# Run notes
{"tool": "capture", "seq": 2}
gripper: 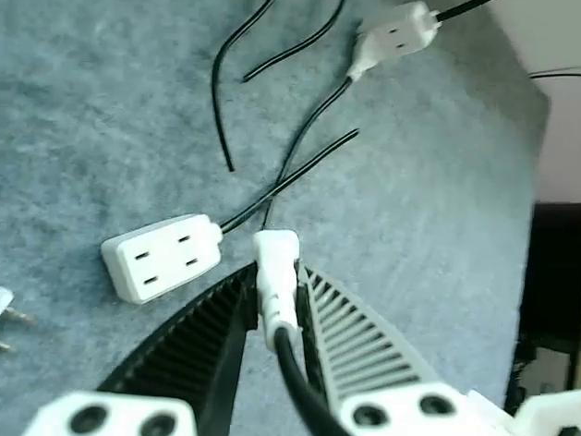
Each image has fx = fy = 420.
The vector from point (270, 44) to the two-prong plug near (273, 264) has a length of 0.182 m.
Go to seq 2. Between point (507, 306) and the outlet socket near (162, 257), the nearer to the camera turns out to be the outlet socket near (162, 257).
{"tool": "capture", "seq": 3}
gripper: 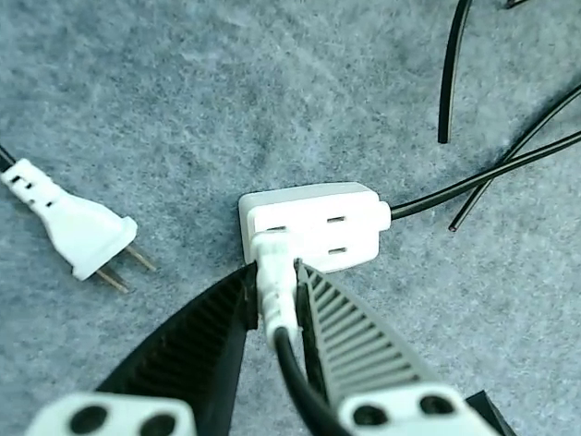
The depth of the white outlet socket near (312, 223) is 0.144 m.
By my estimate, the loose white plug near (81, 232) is 0.130 m from the camera.
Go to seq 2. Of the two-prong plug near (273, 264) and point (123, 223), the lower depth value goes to the two-prong plug near (273, 264).
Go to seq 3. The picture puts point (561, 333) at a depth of 0.246 m.
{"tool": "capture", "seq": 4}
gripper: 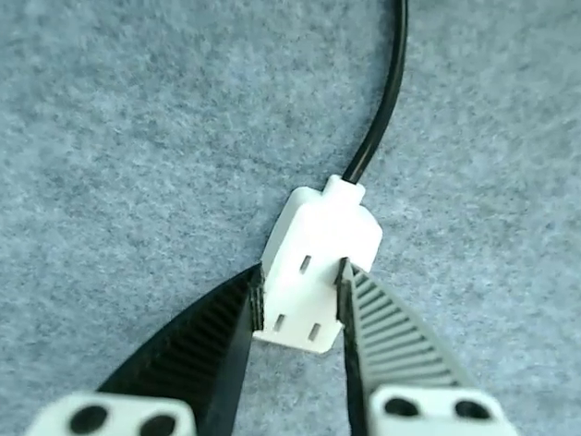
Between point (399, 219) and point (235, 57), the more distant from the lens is point (399, 219).
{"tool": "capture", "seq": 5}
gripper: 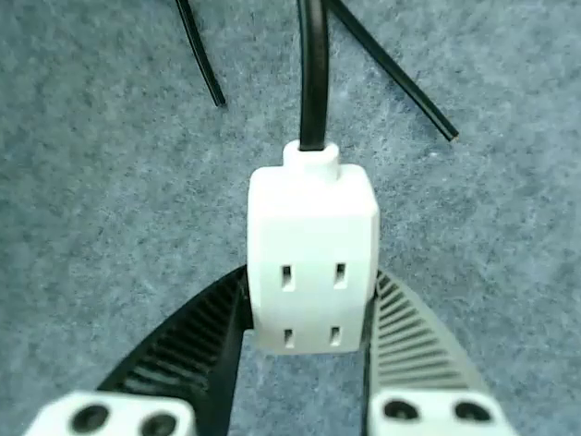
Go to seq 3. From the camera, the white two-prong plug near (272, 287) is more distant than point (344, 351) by 0.023 m.
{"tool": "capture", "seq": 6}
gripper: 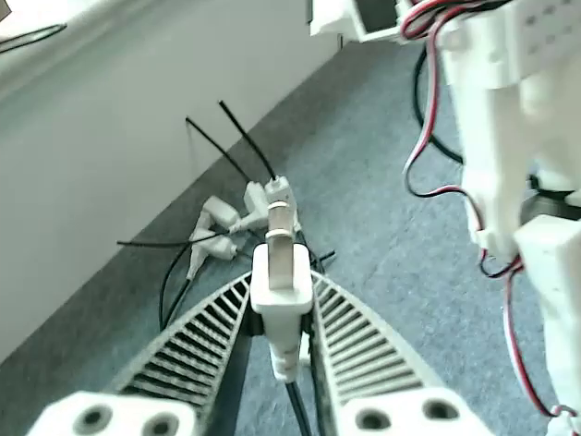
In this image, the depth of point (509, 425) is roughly 0.338 m.
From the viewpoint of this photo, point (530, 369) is 0.361 m away.
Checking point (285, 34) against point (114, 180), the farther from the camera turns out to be point (285, 34).
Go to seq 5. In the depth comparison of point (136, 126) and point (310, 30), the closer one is point (310, 30).
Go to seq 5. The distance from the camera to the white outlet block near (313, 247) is 0.106 m.
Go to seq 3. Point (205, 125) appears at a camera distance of 0.140 m.
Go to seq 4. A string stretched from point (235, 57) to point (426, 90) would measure 0.052 m.
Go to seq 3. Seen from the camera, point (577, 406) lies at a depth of 0.283 m.
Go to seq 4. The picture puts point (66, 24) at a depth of 0.107 m.
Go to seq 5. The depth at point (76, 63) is 0.165 m.
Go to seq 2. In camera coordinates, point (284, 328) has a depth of 0.104 m.
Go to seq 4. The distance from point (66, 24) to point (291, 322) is 0.104 m.
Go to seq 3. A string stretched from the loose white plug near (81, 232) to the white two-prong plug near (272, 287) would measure 0.063 m.
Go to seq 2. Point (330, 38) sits 0.296 m from the camera.
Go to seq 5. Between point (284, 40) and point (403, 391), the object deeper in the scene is point (284, 40).
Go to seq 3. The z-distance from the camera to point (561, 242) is 0.219 m.
